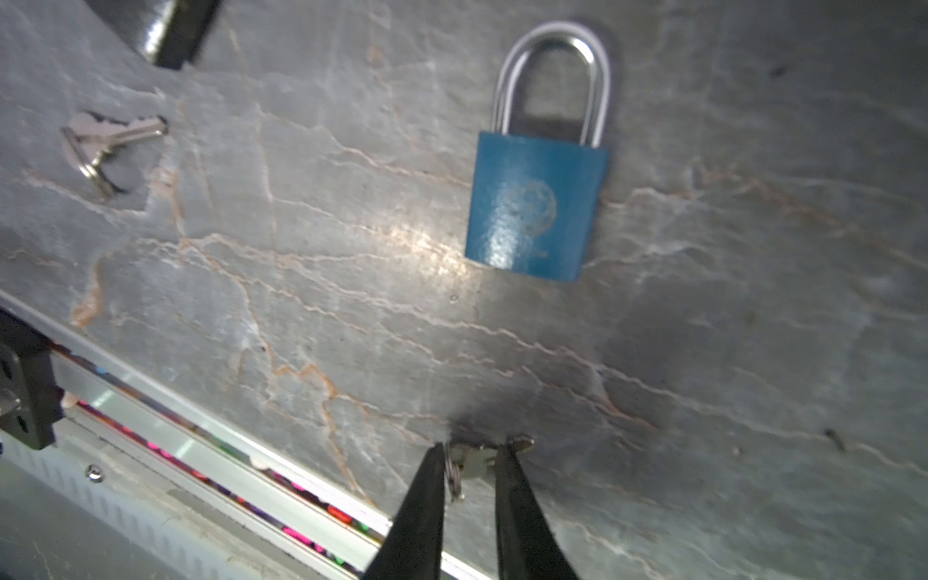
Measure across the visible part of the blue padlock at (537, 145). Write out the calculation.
Physical size ≈ 2.4 cm
Edges: (481, 133), (607, 161)
Size in pixels = √((607 − 481)² + (161 − 133)²) = 129 px
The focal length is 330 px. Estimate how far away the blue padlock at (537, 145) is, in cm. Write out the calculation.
Distance from the camera = focal length × physical size ÷ size in pixels = 330 × 2.4 ÷ 129 = 6.1 cm
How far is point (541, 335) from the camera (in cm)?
8.2
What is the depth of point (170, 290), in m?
0.12
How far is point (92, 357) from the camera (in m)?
0.14
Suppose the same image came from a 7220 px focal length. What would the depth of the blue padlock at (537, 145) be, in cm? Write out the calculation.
Distance from the camera = focal length × physical size ÷ size in pixels = 7220 × 2.4 ÷ 129 = 134.3 cm
